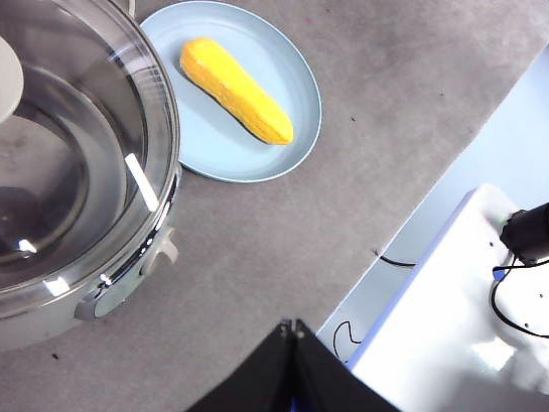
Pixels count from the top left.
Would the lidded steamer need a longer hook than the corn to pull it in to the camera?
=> no
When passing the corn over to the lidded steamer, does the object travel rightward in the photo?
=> no
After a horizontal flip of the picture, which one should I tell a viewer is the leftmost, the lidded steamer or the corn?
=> the corn
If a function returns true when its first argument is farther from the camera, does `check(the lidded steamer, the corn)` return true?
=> no
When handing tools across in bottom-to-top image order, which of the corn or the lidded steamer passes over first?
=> the lidded steamer
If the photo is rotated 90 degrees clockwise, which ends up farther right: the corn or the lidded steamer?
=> the corn
